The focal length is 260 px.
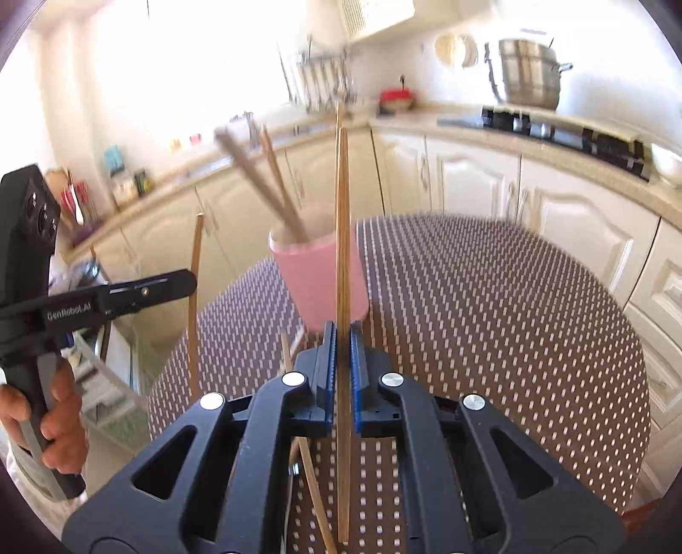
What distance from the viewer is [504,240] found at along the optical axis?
0.339 metres

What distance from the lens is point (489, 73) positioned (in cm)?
62.9

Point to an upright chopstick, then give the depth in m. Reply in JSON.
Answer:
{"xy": [342, 213], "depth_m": 0.160}

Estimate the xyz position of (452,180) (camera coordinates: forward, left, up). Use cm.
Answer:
(83.5, -38.3, 28.7)

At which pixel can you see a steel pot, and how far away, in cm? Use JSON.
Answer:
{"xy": [529, 73], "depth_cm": 50.2}

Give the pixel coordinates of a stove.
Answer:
(554, 132)

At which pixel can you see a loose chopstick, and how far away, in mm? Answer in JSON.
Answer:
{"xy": [311, 469], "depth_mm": 156}

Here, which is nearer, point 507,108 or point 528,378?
point 528,378

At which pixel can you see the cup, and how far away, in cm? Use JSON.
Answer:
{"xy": [320, 273], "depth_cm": 23.2}

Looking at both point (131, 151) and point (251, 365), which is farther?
point (131, 151)

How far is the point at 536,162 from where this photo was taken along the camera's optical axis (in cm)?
48.8

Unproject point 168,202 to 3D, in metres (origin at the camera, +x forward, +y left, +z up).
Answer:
(0.954, 0.771, 0.264)

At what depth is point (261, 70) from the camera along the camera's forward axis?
1352 mm

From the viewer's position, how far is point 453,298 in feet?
0.913

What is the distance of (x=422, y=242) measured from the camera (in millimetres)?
382

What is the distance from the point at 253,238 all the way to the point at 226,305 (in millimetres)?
904

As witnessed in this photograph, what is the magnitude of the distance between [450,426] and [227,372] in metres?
0.260

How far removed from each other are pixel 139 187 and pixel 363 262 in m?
1.591

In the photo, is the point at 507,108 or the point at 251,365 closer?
the point at 251,365

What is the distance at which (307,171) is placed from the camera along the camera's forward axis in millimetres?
1161

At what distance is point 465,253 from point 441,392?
208mm

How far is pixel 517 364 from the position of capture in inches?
7.50
